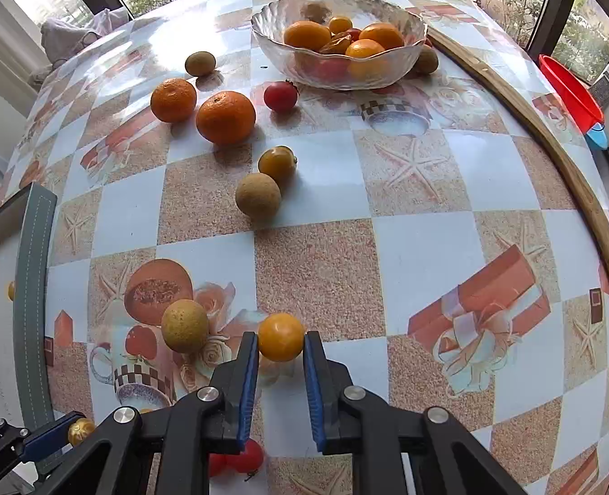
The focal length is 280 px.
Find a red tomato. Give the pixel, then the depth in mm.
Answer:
[280,96], 164 mm

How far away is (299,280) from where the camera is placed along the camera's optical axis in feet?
0.47

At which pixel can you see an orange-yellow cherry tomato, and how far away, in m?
(280, 337), 0.112 m

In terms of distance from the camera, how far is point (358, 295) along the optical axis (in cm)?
13.8

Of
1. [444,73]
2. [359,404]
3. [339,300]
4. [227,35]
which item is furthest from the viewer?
[227,35]

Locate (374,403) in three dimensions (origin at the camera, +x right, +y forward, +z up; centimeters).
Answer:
(2.2, 7.0, -4.5)

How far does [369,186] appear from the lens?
15.6 centimetres

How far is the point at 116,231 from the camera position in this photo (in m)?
0.17

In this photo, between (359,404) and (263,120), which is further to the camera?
(263,120)

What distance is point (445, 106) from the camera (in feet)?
0.56

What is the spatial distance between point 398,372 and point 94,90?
1.418 ft

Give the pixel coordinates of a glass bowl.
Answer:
(381, 78)

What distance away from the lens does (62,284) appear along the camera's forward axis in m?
0.16

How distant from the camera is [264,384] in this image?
0.422 feet

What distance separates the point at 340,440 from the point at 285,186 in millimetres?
134

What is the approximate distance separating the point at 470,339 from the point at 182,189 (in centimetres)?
19.7

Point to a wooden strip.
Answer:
(575,189)

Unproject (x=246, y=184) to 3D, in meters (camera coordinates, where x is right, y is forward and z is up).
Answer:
(-0.029, 0.139, 0.033)

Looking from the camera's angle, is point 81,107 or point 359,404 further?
point 81,107

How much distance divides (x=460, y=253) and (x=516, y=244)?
4.6 centimetres

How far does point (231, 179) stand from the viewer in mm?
166
